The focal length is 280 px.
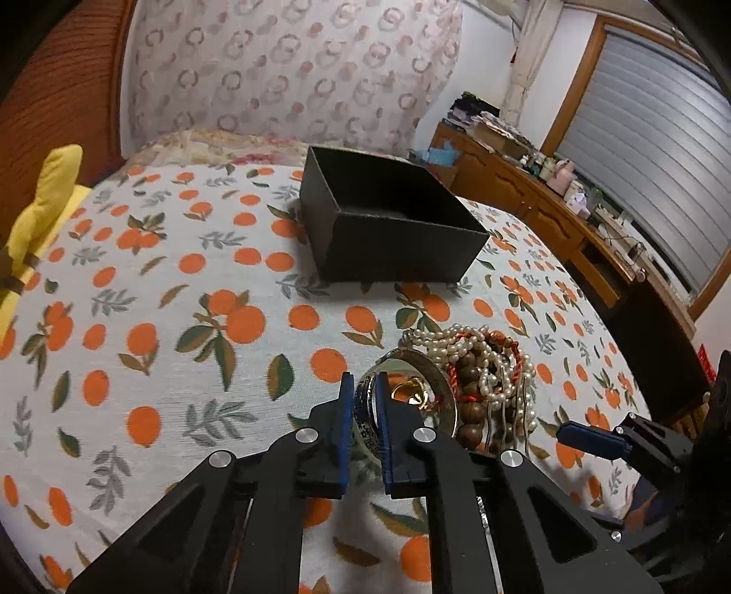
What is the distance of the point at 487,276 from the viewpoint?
0.894ft

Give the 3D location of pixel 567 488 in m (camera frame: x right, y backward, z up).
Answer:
(0.149, -0.135, -0.131)

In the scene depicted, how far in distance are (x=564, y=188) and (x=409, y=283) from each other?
5.742ft

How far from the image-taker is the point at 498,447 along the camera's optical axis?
138 mm

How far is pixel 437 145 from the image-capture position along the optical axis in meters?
1.958

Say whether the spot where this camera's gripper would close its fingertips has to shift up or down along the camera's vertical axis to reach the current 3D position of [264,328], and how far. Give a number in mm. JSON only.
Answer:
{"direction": "up", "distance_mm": 25}

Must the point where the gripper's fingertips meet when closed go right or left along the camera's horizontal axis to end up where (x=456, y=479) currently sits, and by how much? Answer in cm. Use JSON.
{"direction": "right", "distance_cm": 2.4}

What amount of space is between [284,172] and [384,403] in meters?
0.301

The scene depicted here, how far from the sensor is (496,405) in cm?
13.8

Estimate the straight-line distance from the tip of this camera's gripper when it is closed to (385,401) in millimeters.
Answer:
34

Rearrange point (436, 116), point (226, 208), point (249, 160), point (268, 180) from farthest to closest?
point (436, 116), point (249, 160), point (268, 180), point (226, 208)

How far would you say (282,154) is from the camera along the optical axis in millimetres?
1038

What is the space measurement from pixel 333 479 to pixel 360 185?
10.58 inches

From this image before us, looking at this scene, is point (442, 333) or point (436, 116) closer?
point (442, 333)

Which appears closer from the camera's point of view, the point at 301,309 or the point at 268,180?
the point at 301,309

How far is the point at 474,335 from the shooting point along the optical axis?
0.173m

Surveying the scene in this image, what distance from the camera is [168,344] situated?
0.129 m

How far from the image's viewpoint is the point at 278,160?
987 millimetres

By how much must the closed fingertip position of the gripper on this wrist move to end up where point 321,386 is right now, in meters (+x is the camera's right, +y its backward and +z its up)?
(-0.023, -0.015, -0.005)

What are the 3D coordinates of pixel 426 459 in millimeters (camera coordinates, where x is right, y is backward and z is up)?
(18, -71, -43)

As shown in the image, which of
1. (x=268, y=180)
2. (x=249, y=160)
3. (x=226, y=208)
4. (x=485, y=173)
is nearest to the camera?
(x=226, y=208)

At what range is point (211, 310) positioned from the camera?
15.2cm

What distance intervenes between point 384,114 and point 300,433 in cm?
224.6

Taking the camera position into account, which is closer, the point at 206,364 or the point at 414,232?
the point at 206,364

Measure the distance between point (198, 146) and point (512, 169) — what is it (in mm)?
1656

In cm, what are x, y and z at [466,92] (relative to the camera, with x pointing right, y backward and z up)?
(80.5, -162.4, 173.3)

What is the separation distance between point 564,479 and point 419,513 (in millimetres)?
126
